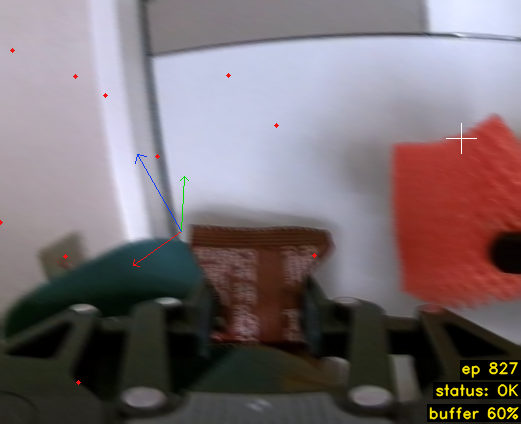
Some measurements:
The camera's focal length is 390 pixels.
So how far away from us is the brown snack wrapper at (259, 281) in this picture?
12.1 centimeters.
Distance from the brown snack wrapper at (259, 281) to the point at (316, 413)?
6.3 centimeters.
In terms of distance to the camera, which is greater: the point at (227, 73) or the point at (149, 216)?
The point at (149, 216).
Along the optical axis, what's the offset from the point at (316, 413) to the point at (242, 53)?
48.8 centimeters.
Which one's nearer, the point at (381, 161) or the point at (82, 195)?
The point at (381, 161).
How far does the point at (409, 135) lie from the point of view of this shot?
47.2 centimeters.
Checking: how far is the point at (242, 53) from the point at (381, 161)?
26.3 centimeters.
